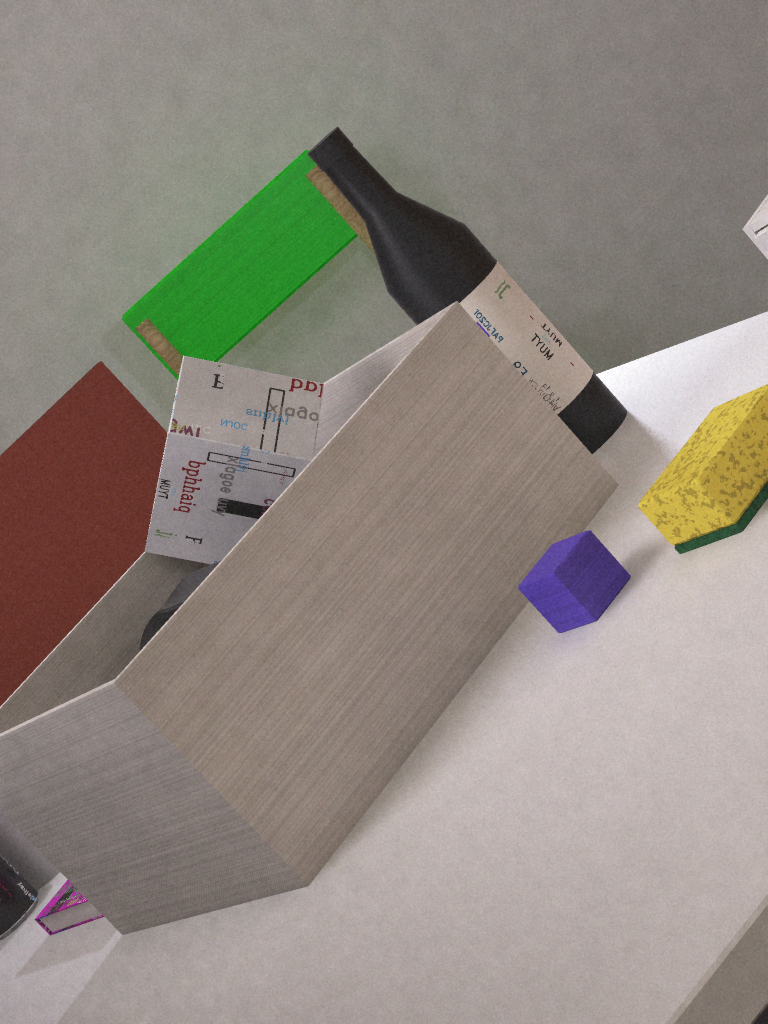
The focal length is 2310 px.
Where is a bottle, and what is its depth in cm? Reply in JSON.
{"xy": [466, 273], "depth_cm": 167.3}
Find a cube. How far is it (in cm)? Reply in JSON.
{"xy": [574, 582], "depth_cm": 137.5}
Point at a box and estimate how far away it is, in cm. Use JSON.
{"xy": [228, 455], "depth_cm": 156.0}
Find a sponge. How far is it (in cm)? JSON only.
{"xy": [714, 476], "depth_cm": 131.3}
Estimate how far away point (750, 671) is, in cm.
113.8
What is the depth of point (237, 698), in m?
1.38
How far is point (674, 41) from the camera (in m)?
4.18
